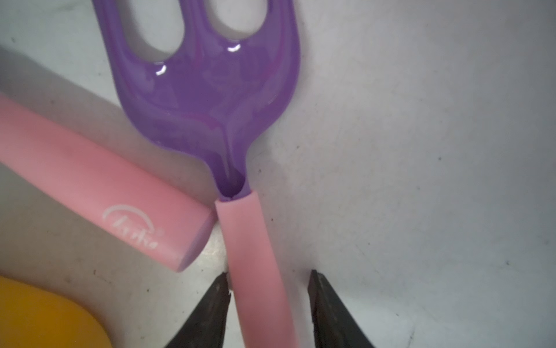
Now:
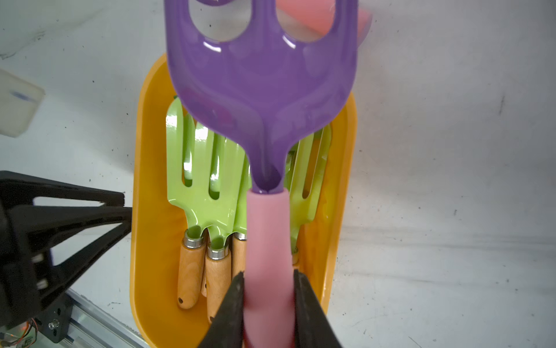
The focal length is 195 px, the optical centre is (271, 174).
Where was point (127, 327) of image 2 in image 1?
out of view
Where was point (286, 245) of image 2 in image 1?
moved
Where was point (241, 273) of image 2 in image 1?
moved
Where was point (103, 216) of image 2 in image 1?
moved
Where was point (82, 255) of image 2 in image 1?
moved
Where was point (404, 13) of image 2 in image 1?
[283, 189]
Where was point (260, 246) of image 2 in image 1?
moved
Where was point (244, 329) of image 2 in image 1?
on the gripper
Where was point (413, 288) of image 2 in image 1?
out of view
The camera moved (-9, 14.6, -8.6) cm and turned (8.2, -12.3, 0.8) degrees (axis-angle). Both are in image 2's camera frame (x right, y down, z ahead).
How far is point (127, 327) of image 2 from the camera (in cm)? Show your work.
Same point in image 1: out of view, so can't triangulate
Depth by eye ≈ 26.1 cm
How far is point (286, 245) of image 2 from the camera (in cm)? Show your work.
Same point in image 1: it moved, so can't triangulate
Depth by eye ≈ 7.6 cm
